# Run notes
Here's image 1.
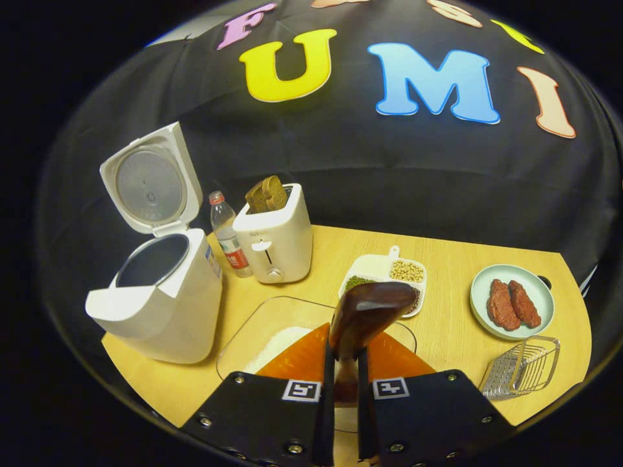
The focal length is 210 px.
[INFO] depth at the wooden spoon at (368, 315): 6.7 cm
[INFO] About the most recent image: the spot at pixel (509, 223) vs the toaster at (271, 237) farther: the spot at pixel (509, 223)
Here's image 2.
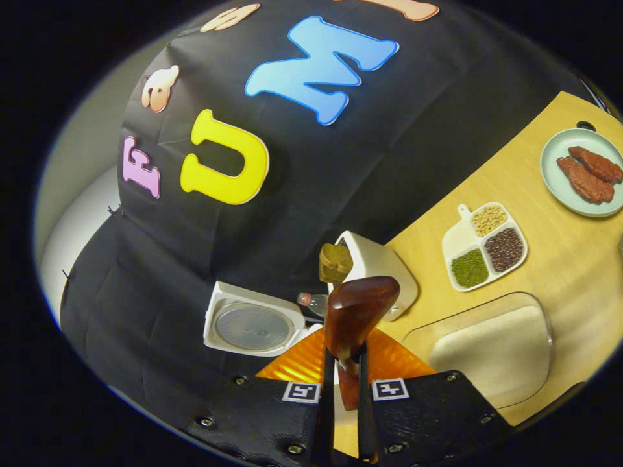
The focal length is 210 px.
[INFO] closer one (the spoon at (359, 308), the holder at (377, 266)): the spoon
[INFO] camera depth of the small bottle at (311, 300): 43.1 cm
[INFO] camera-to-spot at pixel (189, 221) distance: 73.5 cm
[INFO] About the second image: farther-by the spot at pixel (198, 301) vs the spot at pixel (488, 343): 75.3 cm
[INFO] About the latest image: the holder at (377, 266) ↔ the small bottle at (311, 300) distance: 16.7 cm
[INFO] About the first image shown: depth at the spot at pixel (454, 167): 44.2 cm
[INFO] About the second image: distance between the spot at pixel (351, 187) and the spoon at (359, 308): 54.6 cm
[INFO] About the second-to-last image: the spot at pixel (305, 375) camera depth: 7.4 cm
